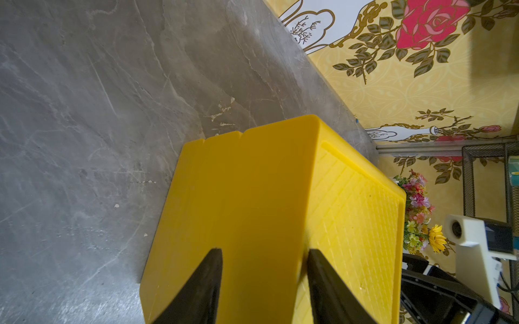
The in-plane displacement between the gripper axis and the yellow box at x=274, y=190 amounts to 1 cm right and 3 cm up.
The yellow box lies ahead of the gripper tips, along the gripper axis, by 2 cm.
